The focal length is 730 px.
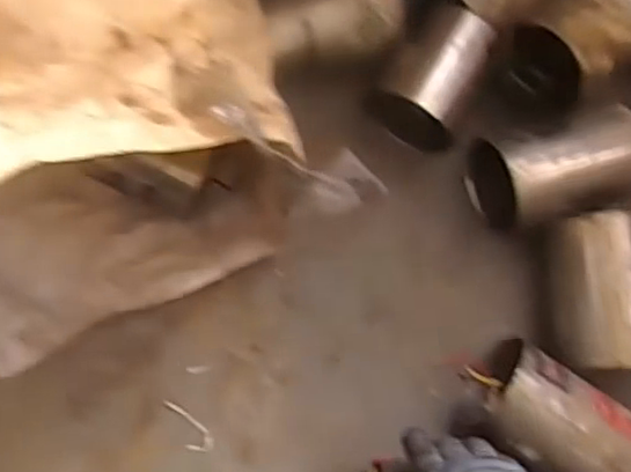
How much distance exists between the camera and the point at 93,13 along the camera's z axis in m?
0.396

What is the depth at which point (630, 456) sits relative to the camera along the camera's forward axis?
614 mm

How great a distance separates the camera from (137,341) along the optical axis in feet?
2.108

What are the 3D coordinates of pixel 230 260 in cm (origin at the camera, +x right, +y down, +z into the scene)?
(-7.7, 2.3, 65.4)

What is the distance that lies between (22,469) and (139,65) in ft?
1.377

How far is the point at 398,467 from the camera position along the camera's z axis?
23.74 inches

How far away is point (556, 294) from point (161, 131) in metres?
0.445

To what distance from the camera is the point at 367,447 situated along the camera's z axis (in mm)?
669

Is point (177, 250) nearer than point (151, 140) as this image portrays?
No

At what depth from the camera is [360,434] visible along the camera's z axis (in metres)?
0.672

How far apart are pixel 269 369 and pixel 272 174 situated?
31.8cm

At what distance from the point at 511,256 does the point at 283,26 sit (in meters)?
0.302

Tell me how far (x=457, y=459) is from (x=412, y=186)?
25.7 centimetres

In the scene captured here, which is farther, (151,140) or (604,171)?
(604,171)

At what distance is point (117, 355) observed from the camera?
0.638 meters

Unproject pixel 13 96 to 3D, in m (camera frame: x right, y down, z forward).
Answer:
(-0.160, -0.074, 0.372)

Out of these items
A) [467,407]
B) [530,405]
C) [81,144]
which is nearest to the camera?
[81,144]

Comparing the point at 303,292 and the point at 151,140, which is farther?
the point at 303,292

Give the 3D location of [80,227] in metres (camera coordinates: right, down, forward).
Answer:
(-0.209, -0.008, 0.630)

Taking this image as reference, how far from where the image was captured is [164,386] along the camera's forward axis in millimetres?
646

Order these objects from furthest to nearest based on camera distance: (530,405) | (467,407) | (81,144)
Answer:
(467,407)
(530,405)
(81,144)

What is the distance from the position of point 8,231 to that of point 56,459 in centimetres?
20.6

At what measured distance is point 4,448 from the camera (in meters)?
0.622
